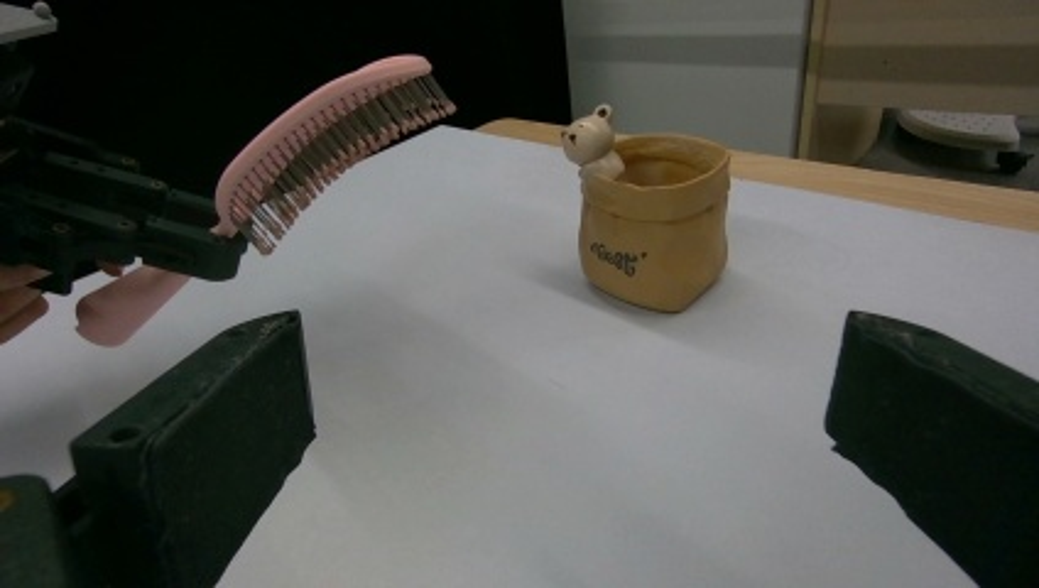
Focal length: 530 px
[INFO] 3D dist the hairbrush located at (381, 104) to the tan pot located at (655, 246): 14.7 cm
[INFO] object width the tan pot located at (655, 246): 7.5 cm
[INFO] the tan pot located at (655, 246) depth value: 27.1 cm
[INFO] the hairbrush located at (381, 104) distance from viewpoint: 22.1 cm
